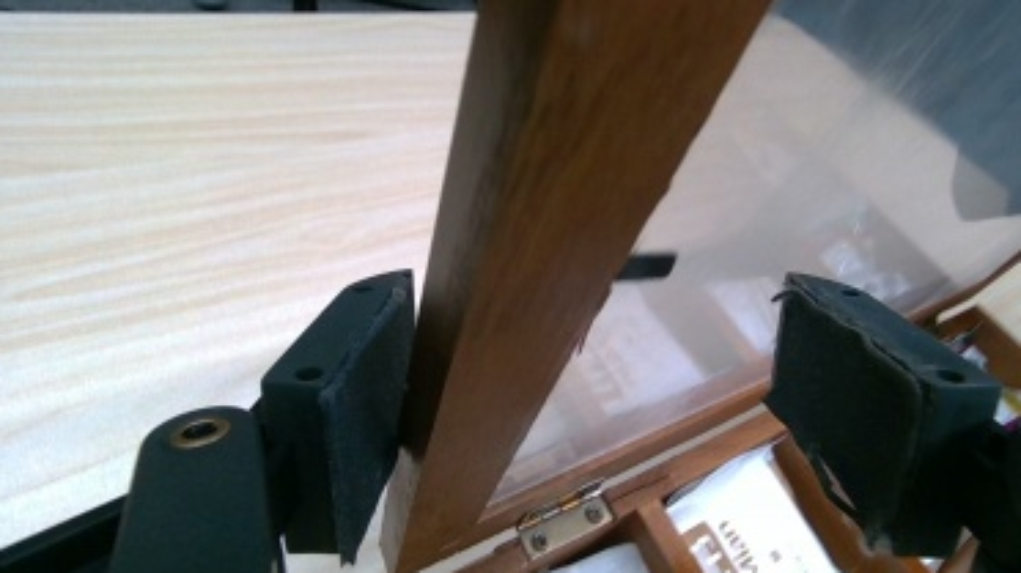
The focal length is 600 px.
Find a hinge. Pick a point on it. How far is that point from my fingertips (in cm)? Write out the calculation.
Where the fingertips would meet: at (599, 324), depth ≈ 11.4 cm
Hinge: at (574, 514), depth ≈ 14.6 cm
Forward = object depth - fingertip depth = 14.6 - 11.4 = 3.2 cm
Right of the fingertips ≈ -0.3 cm
Down from the fingertips ≈ 4.9 cm
Straight-line distance = √(forward² + right² + down²) = √(3.2² + (-0.3)² + 4.9²) = 5.9 cm
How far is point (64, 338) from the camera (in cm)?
18.8
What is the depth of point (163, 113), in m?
0.262
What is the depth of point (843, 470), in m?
0.078
